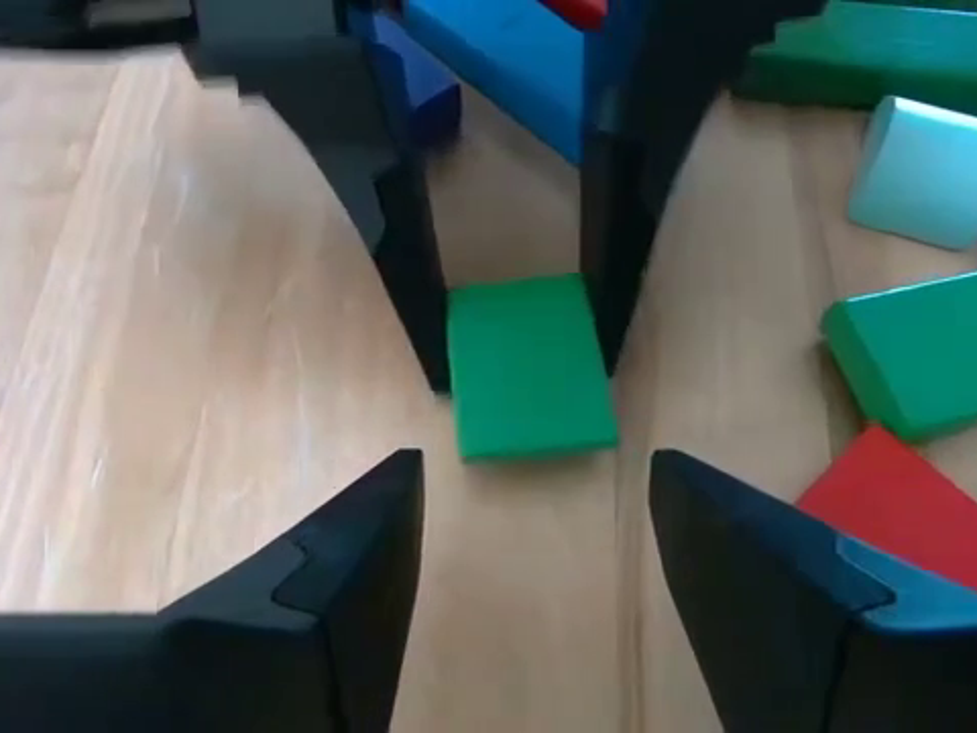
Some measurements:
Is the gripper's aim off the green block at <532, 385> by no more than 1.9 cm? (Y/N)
Y.
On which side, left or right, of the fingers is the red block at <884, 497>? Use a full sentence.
In the photo, the red block at <884, 497> is found to the right of the gripper.
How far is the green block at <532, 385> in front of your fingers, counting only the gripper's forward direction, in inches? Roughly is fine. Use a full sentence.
The axial distance from the jaws to the green block at <532, 385> is 1 in.
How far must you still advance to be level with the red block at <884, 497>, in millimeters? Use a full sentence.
The axial distance from the jaws to the red block at <884, 497> is 10 mm.
